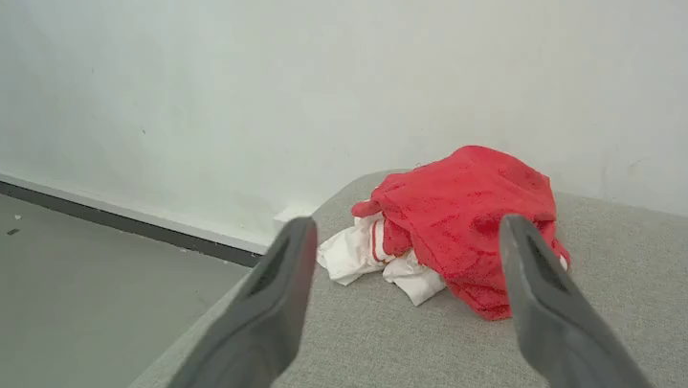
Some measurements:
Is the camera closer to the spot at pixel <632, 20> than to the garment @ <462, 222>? No
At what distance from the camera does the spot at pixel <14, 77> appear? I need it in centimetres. About 113.1 centimetres
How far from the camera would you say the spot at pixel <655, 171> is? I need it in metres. About 0.558 metres
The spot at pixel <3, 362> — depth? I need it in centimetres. About 87.9 centimetres
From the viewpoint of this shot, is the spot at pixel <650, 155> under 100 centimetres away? Yes
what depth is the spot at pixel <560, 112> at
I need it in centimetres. About 58.5 centimetres
